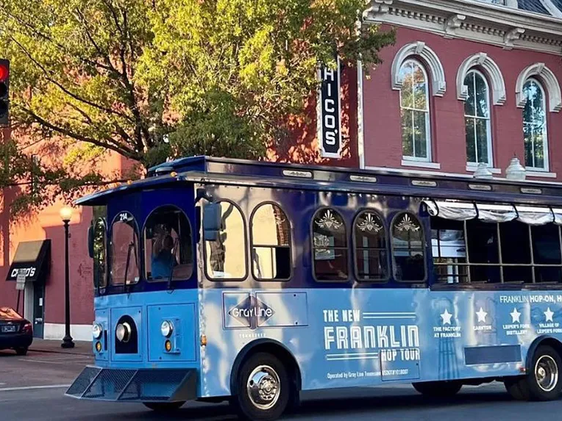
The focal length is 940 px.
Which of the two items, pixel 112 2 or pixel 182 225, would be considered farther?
pixel 112 2

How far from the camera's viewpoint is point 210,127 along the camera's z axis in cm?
1941

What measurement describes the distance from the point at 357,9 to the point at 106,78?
6.14m

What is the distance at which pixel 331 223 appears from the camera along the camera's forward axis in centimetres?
1265

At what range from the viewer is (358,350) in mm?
12611

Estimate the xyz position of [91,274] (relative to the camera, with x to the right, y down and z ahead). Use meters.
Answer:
(-6.65, 2.25, 32.79)

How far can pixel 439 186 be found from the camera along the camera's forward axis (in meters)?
14.3

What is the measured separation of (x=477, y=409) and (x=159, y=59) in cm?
1107

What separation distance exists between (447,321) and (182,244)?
4.35 metres

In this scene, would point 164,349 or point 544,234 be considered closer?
point 164,349

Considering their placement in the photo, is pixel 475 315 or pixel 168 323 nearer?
pixel 168 323

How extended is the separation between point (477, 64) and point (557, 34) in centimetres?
302

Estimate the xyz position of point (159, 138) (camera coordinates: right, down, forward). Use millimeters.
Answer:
(-2879, -1705, 22101)

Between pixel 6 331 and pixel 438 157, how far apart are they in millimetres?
13642

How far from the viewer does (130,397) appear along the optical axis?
11.4 meters

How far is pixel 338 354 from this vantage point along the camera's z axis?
40.6 feet

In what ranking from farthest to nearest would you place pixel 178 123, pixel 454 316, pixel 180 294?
1. pixel 178 123
2. pixel 454 316
3. pixel 180 294

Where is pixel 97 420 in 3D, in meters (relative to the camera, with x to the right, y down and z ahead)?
(-2.41, 2.76, 12.26)

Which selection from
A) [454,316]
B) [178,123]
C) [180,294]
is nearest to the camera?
[180,294]

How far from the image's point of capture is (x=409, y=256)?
13.4m

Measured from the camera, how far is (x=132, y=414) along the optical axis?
1315cm

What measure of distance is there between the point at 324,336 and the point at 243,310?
1.34 metres

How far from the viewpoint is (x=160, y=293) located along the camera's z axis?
38.3 feet
